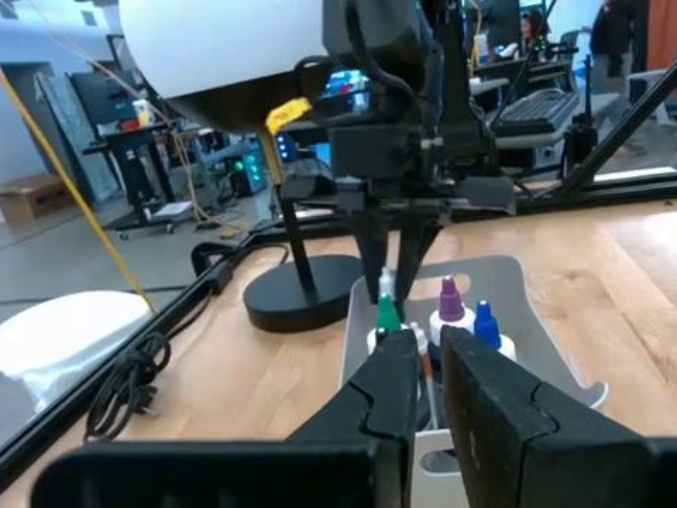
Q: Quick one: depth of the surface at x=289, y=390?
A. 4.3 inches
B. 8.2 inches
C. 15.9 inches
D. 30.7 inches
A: C. 15.9 inches
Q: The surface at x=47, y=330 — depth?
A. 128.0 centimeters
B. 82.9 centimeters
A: A. 128.0 centimeters
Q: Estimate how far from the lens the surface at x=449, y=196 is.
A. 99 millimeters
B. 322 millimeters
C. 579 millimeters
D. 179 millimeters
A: B. 322 millimeters
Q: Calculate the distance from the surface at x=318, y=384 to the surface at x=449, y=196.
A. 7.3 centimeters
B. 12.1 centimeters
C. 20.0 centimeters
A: C. 20.0 centimeters
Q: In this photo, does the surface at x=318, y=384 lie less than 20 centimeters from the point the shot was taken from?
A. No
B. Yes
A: A. No
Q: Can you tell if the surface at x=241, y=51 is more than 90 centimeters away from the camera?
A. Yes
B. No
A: B. No
